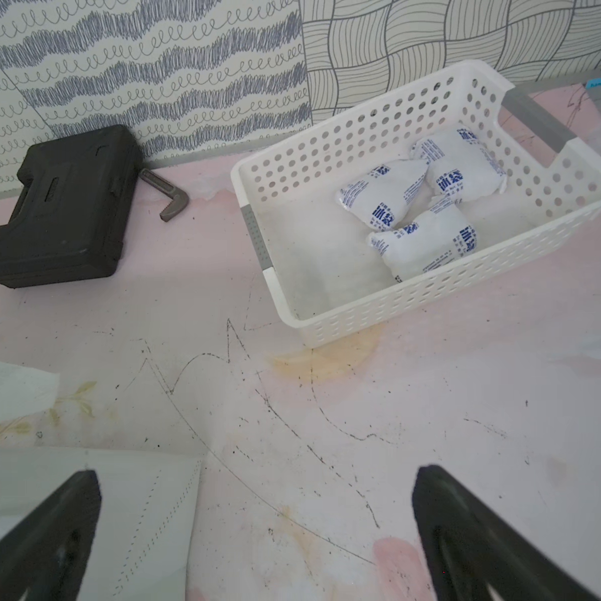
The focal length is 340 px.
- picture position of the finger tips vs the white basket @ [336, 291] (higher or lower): lower
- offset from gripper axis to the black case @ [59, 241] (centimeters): 26 to the left, 5 down
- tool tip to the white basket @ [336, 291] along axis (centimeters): 28
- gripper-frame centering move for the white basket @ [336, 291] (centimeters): 9 to the right, 8 down
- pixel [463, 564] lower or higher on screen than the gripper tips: lower
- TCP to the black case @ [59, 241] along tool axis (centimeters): 36
